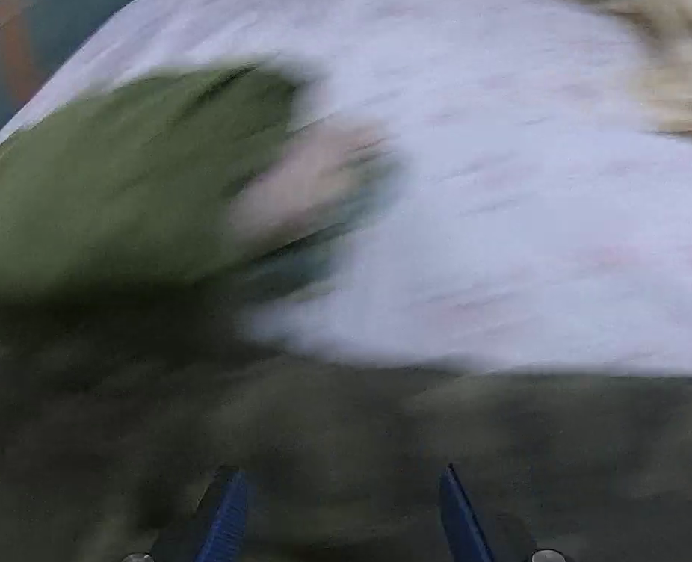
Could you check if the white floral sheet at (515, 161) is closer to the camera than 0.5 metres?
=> yes
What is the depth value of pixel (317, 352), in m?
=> 0.222 metres
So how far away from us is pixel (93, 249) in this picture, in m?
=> 0.180 metres
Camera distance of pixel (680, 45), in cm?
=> 38.8 centimetres
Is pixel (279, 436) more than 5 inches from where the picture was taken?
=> yes
